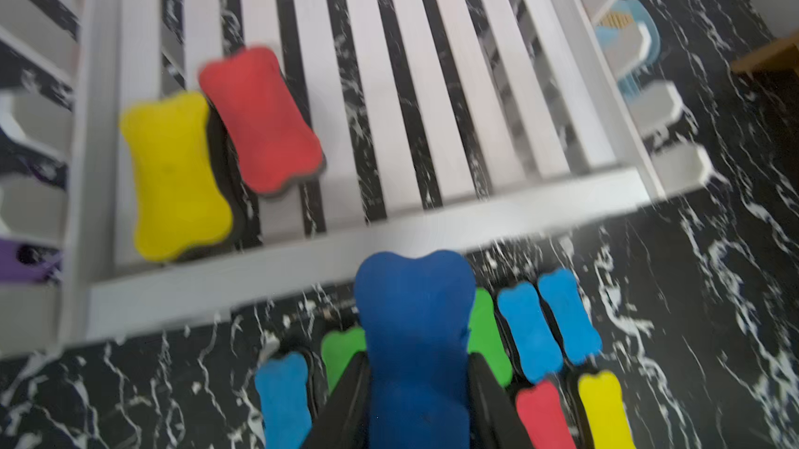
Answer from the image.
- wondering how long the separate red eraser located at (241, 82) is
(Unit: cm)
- 6.9 cm
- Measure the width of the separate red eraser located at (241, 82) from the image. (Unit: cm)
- 3.2 cm
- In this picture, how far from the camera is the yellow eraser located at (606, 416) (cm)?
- 25.6 cm
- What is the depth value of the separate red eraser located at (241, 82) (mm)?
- 149 mm
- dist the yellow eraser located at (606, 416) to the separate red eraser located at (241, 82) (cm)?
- 34.2 cm
